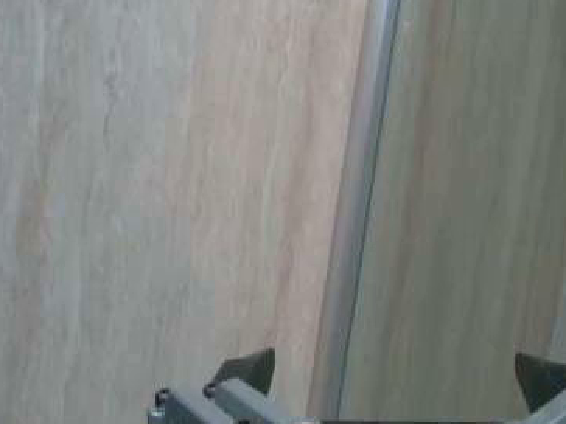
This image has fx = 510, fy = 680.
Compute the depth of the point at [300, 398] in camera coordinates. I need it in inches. Approximately 29.6 inches
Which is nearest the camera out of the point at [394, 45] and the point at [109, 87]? The point at [109, 87]
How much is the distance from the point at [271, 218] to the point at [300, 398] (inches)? Approximately 8.4 inches
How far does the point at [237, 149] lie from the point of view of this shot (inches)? Approximately 25.1 inches
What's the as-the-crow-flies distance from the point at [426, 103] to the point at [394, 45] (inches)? Approximately 3.6 inches
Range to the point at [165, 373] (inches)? Approximately 24.9 inches
